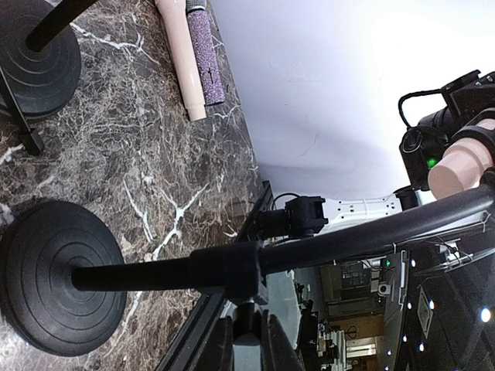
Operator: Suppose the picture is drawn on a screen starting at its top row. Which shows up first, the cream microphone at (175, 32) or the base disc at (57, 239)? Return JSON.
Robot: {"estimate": "the cream microphone"}
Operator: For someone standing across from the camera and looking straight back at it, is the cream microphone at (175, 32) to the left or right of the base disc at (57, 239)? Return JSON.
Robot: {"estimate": "left"}
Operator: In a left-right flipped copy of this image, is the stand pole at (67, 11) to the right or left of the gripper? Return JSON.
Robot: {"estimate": "right"}
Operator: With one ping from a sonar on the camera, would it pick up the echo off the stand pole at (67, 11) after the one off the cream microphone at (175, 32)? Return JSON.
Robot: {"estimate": "no"}
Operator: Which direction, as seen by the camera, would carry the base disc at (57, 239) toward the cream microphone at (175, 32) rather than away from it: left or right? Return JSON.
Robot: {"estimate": "right"}
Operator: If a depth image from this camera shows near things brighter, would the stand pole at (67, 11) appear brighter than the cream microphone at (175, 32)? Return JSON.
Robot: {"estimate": "yes"}
